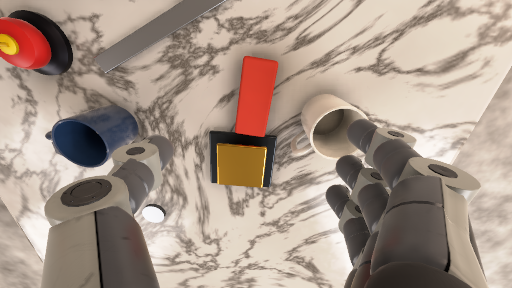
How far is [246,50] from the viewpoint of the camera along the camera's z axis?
0.34 metres

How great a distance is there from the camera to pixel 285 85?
36.5 centimetres

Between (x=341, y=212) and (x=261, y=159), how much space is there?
25.2 cm

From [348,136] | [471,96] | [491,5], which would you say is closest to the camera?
[348,136]

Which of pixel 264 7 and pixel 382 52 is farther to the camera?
pixel 382 52

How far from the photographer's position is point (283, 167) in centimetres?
44.4

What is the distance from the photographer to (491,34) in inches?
12.65

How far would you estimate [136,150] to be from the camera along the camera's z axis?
126mm

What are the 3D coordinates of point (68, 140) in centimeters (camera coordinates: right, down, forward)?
(-32.7, -0.6, 34.4)

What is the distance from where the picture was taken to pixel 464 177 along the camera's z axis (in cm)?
7.7

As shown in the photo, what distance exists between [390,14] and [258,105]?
0.25 metres

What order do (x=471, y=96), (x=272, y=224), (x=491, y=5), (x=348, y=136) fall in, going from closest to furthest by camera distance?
(x=348, y=136), (x=491, y=5), (x=471, y=96), (x=272, y=224)

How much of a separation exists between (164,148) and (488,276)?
288.8 cm

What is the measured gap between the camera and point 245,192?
478mm

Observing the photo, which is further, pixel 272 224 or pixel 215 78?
pixel 272 224

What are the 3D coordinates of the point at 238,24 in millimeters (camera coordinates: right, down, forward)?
(-29, -197, 324)

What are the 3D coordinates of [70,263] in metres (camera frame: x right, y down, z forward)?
(-0.058, 0.037, 0.061)

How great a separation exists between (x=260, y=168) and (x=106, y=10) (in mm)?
378

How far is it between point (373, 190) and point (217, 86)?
31.9cm

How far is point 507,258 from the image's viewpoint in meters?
1.62

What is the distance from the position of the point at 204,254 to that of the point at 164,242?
0.12m

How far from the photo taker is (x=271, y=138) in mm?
400

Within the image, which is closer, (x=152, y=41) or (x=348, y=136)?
(x=348, y=136)
